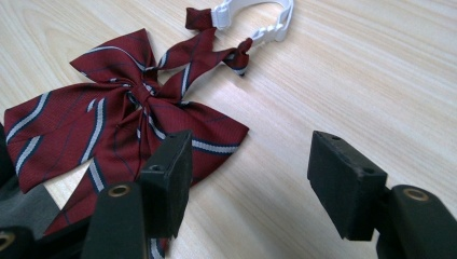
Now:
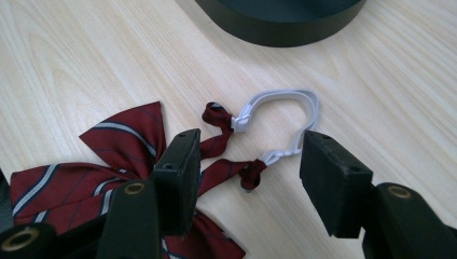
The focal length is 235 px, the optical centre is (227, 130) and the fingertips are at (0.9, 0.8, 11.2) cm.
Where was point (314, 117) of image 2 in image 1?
[289, 4]
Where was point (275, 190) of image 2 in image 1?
[268, 71]
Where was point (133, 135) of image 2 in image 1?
[120, 52]
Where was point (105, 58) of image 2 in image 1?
[92, 12]
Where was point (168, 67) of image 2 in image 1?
[150, 5]
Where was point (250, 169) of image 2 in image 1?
[236, 57]
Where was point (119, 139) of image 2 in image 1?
[107, 57]
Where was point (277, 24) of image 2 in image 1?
out of view
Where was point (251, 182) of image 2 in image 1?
[240, 63]
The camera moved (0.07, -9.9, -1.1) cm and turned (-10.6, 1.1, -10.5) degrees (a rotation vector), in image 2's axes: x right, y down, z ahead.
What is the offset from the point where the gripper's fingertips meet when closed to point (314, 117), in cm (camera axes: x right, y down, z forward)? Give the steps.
In image 1: (289, 4)
Lens distortion: small
With the camera's turn undone = (289, 4) rotated by (10.6, -1.1, 10.5) degrees = (320, -42)
Parallax in y = -42 - 117 = -159 px
Pixels from centre = -42 - 130 = -172 px
Depth = (focal length * move down - pixels from centre * move ahead) / parallax = (235 * (-9.9) - (-172) * (-1.1)) / (-159) = (-2326.5 - 189.2) / (-159) = -2515.7 / (-159) = 15.8 cm
Right of the camera = (x - centre x) * depth / focal length = (314 - 227) * 15.8 / 235 = 5.8 cm
Down from the camera = (y - centre y) * depth / focal length = (117 - 130) * 15.8 / 235 = -0.9 cm
Offset = (right, down, depth) - fingertips = (5.8, -0.9, 15.8) - (0.9, 0.8, 11.2) = (4.9, -1.7, 4.6) cm
Is that point where the fingertips would close? no
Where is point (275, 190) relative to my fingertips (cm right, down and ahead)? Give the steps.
In image 1: (268, 71)
Lens distortion: small
With the camera's turn undone = (268, 71) rotated by (10.6, -1.1, 10.5) degrees = (281, 31)
Parallax in y = 31 - 190 = -159 px
Pixels from centre = 31 - 130 = -99 px
Depth = (focal length * move down - pixels from centre * move ahead) / parallax = (235 * (-9.9) - (-99) * (-1.1)) / (-159) = (-2326.5 - 108.9) / (-159) = -2435.4 / (-159) = 15.3 cm
Right of the camera = (x - centre x) * depth / focal length = (275 - 227) * 15.3 / 235 = 3.1 cm
Down from the camera = (y - centre y) * depth / focal length = (190 - 130) * 15.3 / 235 = 3.9 cm
Offset = (right, down, depth) - fingertips = (3.1, 3.9, 15.3) - (0.9, 0.8, 11.2) = (2.2, 3.1, 4.1) cm
Is that point where the fingertips would close? no
